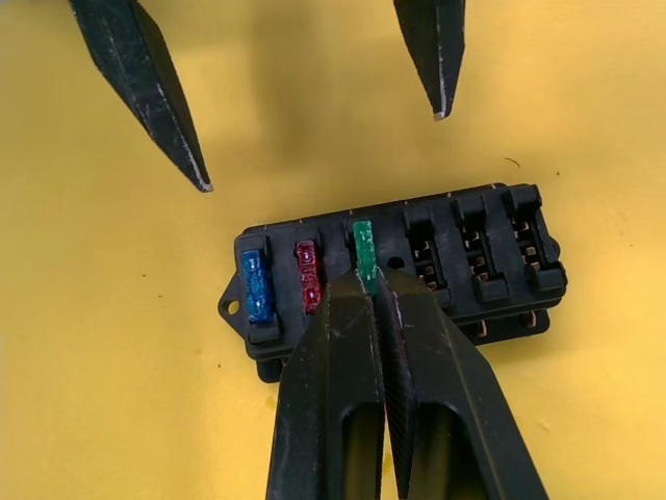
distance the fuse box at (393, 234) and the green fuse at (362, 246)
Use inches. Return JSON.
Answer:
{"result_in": 1}
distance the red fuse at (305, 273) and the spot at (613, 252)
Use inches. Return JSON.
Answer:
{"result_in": 4}
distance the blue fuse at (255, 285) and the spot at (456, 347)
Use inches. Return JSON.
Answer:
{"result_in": 3}
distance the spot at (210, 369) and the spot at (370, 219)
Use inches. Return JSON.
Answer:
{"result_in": 3}
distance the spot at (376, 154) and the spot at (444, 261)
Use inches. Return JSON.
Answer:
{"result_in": 2}
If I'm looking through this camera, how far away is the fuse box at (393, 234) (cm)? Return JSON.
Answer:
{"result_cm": 13}
